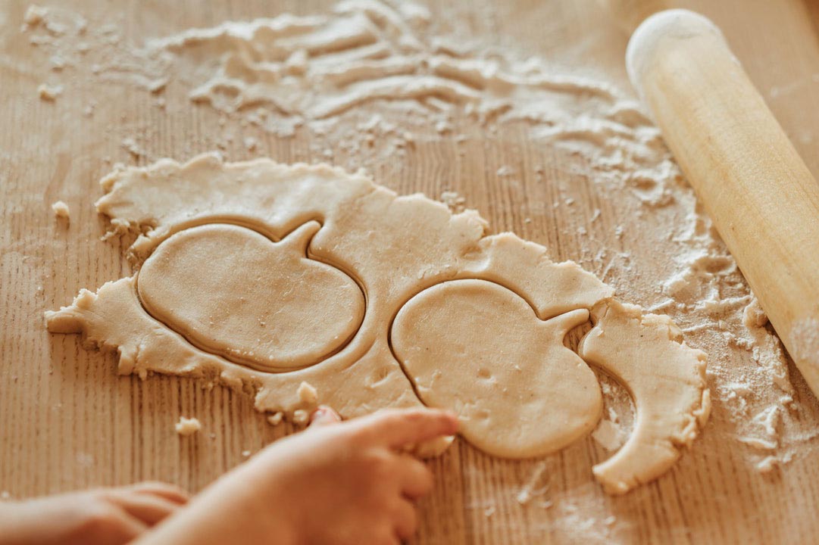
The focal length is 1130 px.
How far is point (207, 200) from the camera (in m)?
0.504
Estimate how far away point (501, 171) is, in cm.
53.9
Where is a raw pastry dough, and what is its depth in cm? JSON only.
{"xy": [395, 312], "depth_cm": 46.8}
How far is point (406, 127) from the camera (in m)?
0.557
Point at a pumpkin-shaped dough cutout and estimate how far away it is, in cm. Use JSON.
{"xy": [251, 296], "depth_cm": 47.0}
